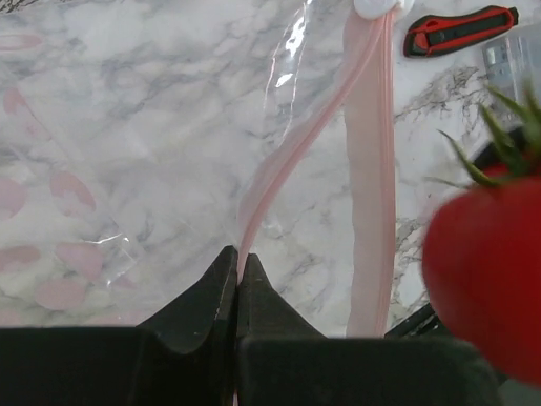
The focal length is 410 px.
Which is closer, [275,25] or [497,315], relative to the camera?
[497,315]

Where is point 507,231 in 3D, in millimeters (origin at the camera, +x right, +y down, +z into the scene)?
(57, 7, 100)

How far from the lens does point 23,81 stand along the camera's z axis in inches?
11.30

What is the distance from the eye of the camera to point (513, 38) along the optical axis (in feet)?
1.43

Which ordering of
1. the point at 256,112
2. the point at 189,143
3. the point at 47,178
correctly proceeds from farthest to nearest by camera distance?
the point at 256,112 → the point at 189,143 → the point at 47,178

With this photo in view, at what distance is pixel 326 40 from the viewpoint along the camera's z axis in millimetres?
386

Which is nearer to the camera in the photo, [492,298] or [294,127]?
[492,298]

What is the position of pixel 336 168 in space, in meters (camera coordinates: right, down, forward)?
(0.063, -0.032, 0.395)

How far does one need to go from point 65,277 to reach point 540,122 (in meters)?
0.30

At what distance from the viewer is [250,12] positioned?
355mm

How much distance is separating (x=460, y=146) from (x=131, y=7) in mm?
358

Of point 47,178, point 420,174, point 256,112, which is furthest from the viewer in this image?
point 420,174

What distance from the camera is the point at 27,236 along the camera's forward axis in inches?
11.46

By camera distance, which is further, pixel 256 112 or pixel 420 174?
pixel 420 174

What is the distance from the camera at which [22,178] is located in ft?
0.95

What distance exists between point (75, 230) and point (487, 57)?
46.0cm

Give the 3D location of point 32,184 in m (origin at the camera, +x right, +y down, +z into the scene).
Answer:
(-0.173, -0.013, 0.291)

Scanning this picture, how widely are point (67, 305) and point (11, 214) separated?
0.258 feet

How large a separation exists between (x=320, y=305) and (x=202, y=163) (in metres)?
0.18

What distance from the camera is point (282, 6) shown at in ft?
1.20

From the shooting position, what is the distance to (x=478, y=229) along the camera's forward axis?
0.11m

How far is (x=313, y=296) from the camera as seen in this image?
0.39 m

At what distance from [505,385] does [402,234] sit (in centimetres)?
25.0
